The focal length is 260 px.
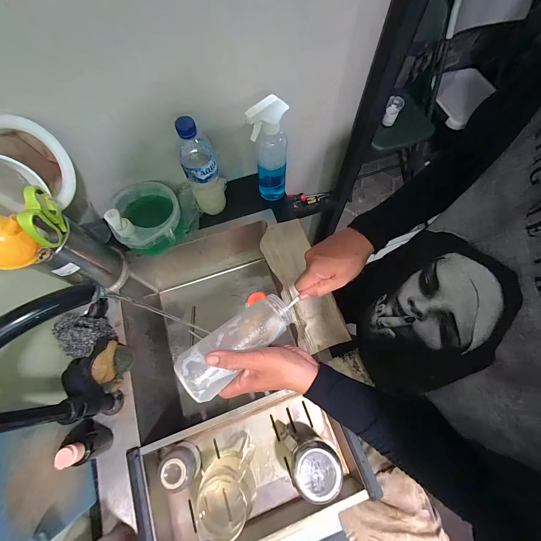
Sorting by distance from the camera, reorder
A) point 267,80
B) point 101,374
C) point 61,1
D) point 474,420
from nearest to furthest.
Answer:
1. point 474,420
2. point 61,1
3. point 101,374
4. point 267,80

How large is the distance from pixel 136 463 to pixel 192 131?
55.9cm

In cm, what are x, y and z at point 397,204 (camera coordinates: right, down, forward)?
(19.6, -10.2, 39.5)

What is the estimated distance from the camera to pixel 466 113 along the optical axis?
154.6cm

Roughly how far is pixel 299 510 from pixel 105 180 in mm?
719

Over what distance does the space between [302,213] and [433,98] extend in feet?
5.054

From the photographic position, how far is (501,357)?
20.8 centimetres

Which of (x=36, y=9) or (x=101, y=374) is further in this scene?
(x=101, y=374)

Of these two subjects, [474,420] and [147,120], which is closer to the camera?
[474,420]

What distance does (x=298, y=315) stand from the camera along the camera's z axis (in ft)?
1.768

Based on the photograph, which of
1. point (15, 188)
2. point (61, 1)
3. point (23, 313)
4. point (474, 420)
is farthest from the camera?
point (15, 188)

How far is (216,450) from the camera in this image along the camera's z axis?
1.588ft

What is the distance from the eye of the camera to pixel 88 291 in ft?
0.803

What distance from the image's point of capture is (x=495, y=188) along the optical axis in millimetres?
235

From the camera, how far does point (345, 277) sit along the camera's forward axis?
14.72 inches

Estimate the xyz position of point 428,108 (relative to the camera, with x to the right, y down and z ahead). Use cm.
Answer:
(104.4, -106.8, 169.0)

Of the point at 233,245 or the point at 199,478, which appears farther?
the point at 233,245

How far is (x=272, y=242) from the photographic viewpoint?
0.587 meters

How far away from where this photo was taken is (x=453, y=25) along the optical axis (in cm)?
139.1

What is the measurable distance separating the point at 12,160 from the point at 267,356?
42.5 cm

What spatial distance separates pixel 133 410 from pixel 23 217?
1.185 feet

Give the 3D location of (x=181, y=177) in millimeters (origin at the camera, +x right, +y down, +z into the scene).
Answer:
(-206, -214, 593)

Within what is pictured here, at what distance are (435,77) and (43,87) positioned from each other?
2052mm
